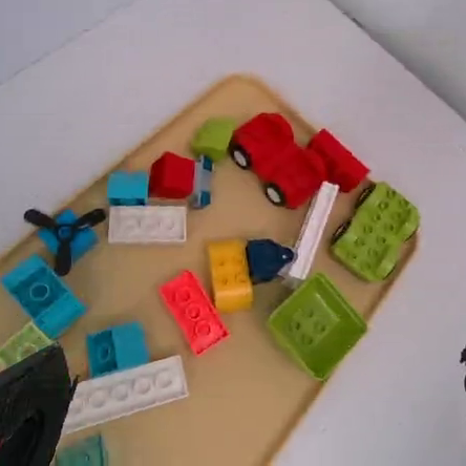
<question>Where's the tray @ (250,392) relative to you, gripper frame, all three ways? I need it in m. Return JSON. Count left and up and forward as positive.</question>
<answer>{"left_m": 0.01, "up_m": -0.21, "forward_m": 0.17}</answer>
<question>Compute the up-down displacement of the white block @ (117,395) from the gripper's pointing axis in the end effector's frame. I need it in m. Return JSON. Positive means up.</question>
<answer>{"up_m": -0.18}</answer>
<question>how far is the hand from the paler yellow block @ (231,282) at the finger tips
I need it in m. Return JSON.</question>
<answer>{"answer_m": 0.26}</answer>
